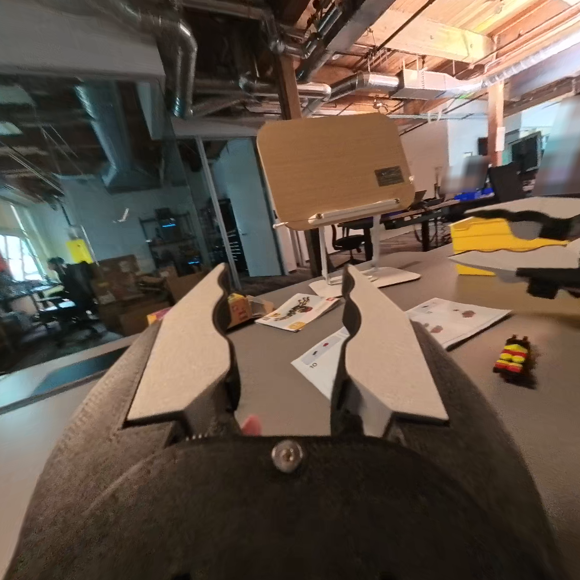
the point at x=550, y=26 vs the point at x=501, y=97 nearer	the point at x=550, y=26
closer to viewer the point at x=204, y=345 vs the point at x=113, y=222	the point at x=204, y=345
camera range to the point at x=357, y=313	10 cm
the point at x=66, y=331 camera distance	352 cm
true distance the point at x=550, y=26 to the point at x=204, y=345	702 cm
